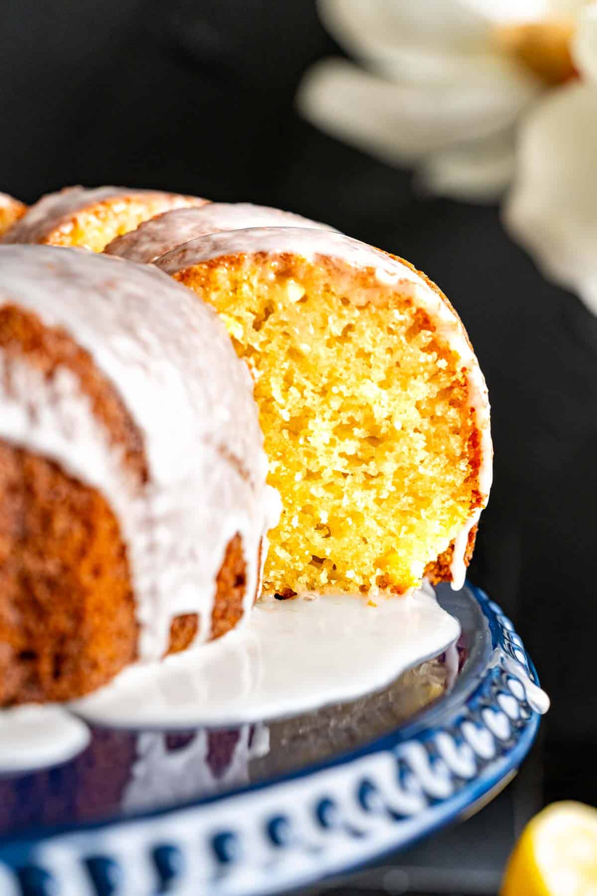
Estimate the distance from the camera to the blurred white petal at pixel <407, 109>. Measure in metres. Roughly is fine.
0.47 m

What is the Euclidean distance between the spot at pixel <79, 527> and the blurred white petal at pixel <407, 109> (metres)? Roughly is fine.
0.17 m

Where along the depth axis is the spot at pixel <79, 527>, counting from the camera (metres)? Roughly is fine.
0.49 m

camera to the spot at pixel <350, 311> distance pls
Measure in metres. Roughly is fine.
0.60 m

